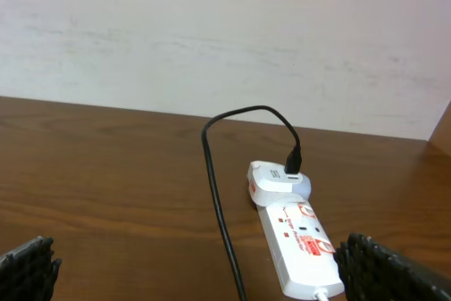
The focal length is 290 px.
### How long is the white adapter at (301,246)?
~158 millimetres

